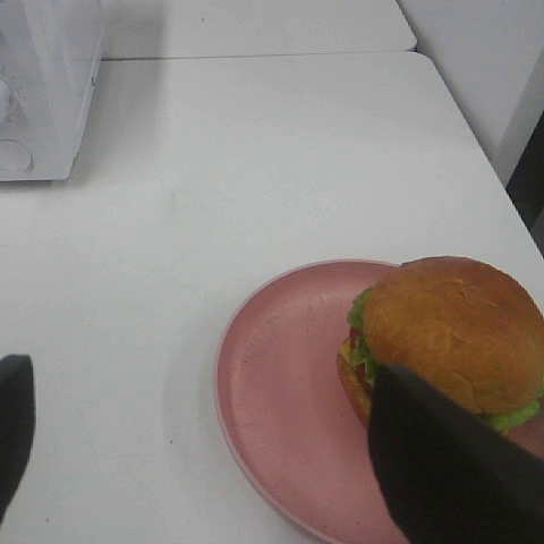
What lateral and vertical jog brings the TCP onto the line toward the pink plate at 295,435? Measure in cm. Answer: right 5.9, down 16.6
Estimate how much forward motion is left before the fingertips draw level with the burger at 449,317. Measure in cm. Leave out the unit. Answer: 16.9
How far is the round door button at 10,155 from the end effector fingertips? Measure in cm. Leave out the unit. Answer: 43.7
